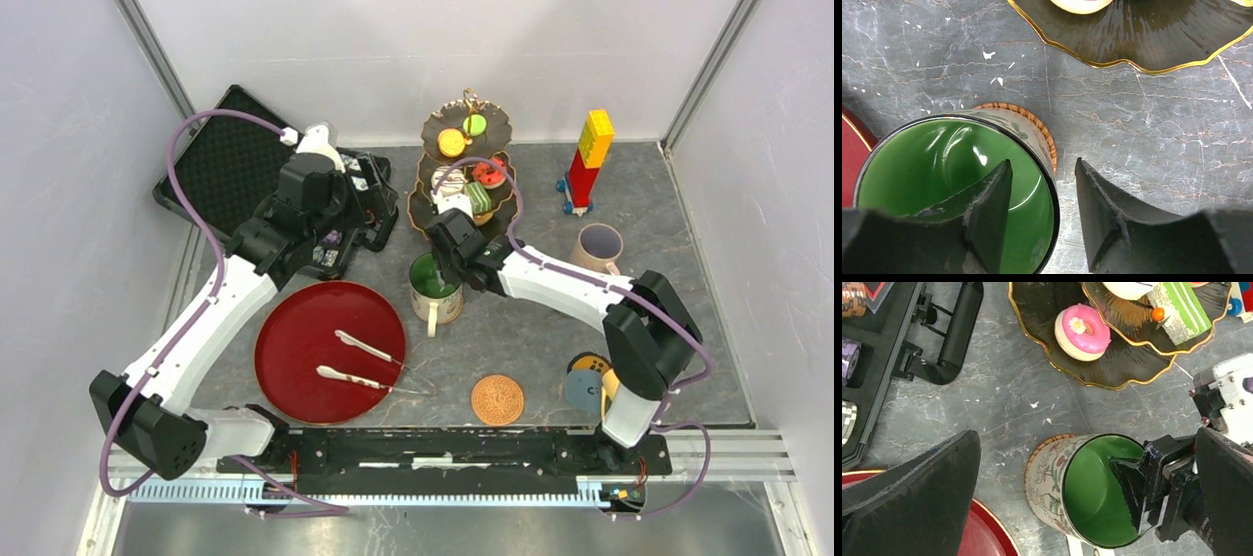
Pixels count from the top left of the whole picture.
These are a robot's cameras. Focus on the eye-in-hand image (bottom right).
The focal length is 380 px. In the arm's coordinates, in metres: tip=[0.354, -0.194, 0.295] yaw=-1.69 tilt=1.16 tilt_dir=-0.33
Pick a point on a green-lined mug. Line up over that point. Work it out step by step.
Green-lined mug: at (1091, 486)
Where the gripper would land: (973, 464)
Error right in the image ~ 0.129 m
Error up in the image ~ -0.024 m
Image right, in the arm's axes = (cos(yaw), sin(yaw)) = (cos(-1.69), sin(-1.69)) = (-0.119, -0.993)
Image up, in the arm's axes = (-sin(yaw), cos(yaw)) = (0.993, -0.119)
Move = error right * image right + error up * image up = 0.129 * (-0.119, -0.993) + (-0.024) * (0.993, -0.119) = (-0.039, -0.125) m
Goal = tip + move = (0.354, -0.194) + (-0.039, -0.125) = (0.315, -0.319) m
Length of the move = sqrt((-0.039)**2 + (-0.125)**2) = 0.131 m
Lined up before moving (within 0.02 m)? 0.131 >= 0.02, so no
